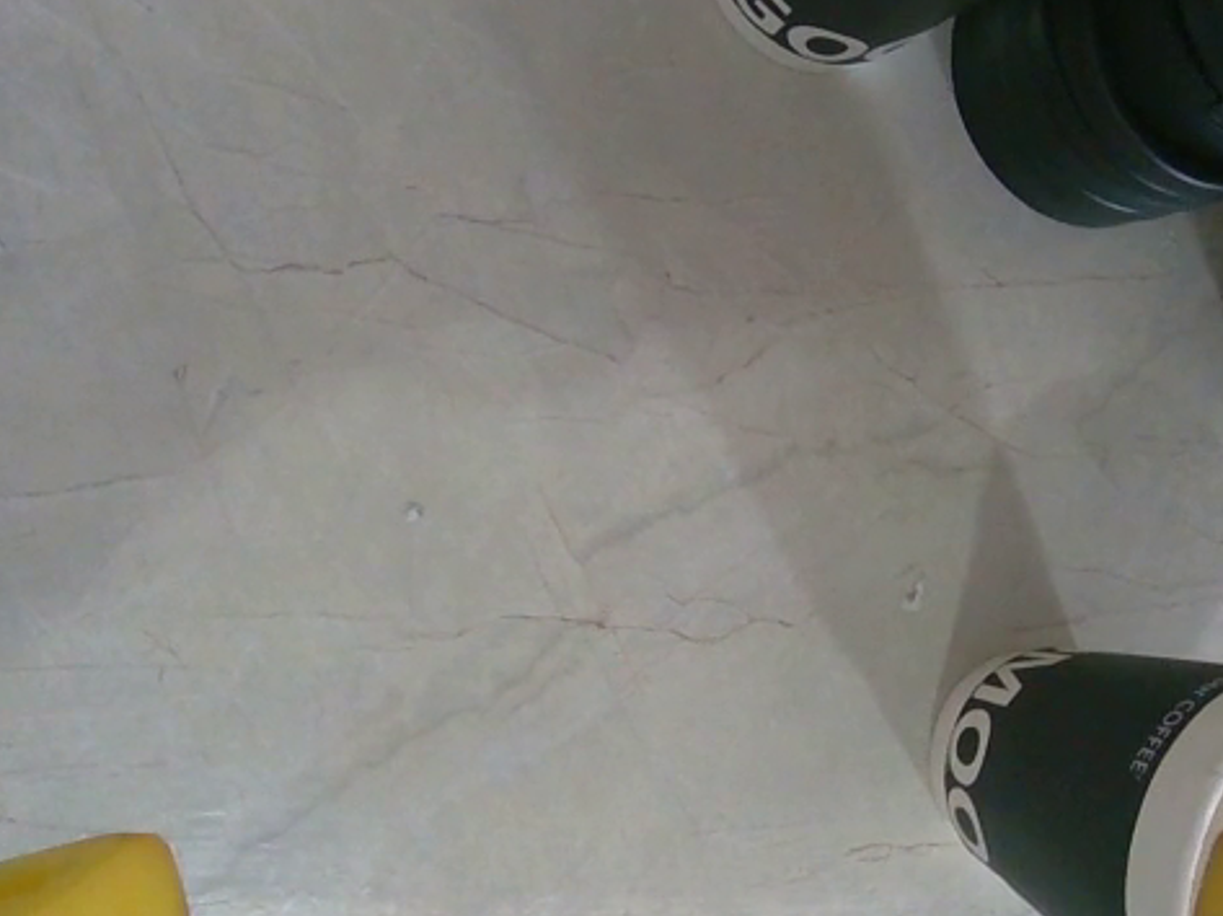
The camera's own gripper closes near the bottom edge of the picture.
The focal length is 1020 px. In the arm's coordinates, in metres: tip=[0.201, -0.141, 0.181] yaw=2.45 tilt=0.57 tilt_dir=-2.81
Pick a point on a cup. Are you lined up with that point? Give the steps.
Cup: pixel (1089, 772)
Spot straight below the gripper: (472, 663)
Gap right in the picture ≈ 0.119 m
Gap up in the picture ≈ -0.020 m
Picture right, in the arm's axes = (cos(yaw), sin(yaw)) = (cos(2.45), sin(2.45)) = (-0.770, 0.638)
Picture up, in the arm's axes = (-sin(yaw), cos(yaw)) = (-0.638, -0.770)
Move = gap right × picture right + gap up × picture up = 0.119 × (-0.770, 0.638) + (-0.020) × (-0.638, -0.770) = (-0.079, 0.091) m
New position = tip + move = (0.201, -0.141) + (-0.079, 0.091) = (0.122, -0.050) m
Distance to move = √((-0.079)² + 0.091²) = 0.121 m
Lined up (within 0.02 m)? 0.121 ≥ 0.02, so no
